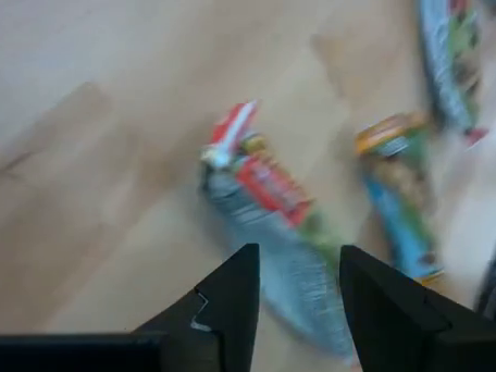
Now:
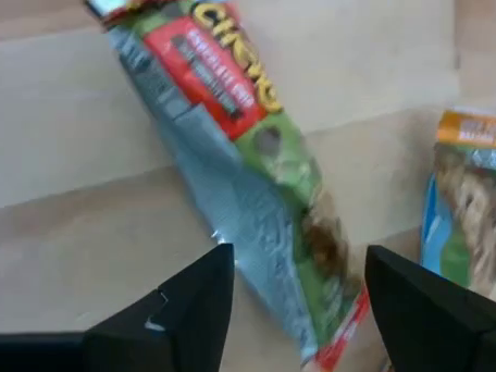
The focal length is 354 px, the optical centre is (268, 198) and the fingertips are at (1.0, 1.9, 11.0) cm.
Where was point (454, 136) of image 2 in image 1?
[366, 144]
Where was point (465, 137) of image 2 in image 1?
[372, 141]
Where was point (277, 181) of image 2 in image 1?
[318, 247]
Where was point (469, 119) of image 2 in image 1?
[371, 129]
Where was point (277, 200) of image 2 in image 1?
[317, 259]
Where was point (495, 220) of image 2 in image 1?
[416, 181]
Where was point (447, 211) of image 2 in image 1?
[391, 191]
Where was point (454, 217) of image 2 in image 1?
[398, 192]
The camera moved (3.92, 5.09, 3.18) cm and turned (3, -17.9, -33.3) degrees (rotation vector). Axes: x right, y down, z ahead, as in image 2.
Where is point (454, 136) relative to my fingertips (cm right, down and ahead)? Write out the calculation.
In image 1: (366, 144)
Lens distortion: small
Without the rotation = (366, 144) rotated by (-3, 17.9, 33.3) degrees = (505, 262)
Disparity in y = 262 − 136 = 126 px
Pixels from centre = 262 − 198 = 64 px
Depth = (focal length × move down − pixels from centre × move ahead) / disparity = (354 × 5.09 − 64 × 3.18) / 126 = (1801.86 − 203.52) / 126 = 1598.34 / 126 = 12.7 cm
Right of the camera = (x − centre x) × depth / focal length = (454 − 268) × 12.7 / 354 = 6.7 cm
Down from the camera = (y − centre y) × depth / focal length = (136 − 198) × 12.7 / 354 = -2.2 cm
Offset = (right, down, depth) − fingertips = (6.7, -2.2, 12.7) − (1.0, 1.9, 11.0) = (5.7, -4.1, 1.7) cm
Between the fingers? no
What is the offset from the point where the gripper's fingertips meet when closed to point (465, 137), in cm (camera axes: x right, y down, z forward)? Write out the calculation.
In image 1: (372, 141)
Lens distortion: small
Without the rotation = (372, 141) rotated by (-3, 17.9, 33.3) degrees = (514, 263)
Disparity in y = 263 − 137 = 126 px
Pixels from centre = 263 − 198 = 65 px
Depth = (focal length × move down − pixels from centre × move ahead) / disparity = (354 × 5.09 − 65 × 3.18) / 126 = (1801.86 − 206.7) / 126 = 1595.16 / 126 = 12.7 cm
Right of the camera = (x − centre x) × depth / focal length = (465 − 268) × 12.7 / 354 = 7.1 cm
Down from the camera = (y − centre y) × depth / focal length = (137 − 198) × 12.7 / 354 = -2.2 cm
Offset = (right, down, depth) − fingertips = (7.1, -2.2, 12.7) − (1.0, 1.9, 11.0) = (6.1, -4.1, 1.7) cm
Between the fingers? no
